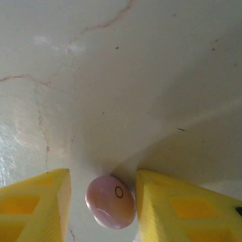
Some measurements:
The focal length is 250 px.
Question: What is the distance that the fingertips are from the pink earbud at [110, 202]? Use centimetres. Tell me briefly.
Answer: From the end effector fingertips to the pink earbud at [110, 202] it is 0.9 centimeters.

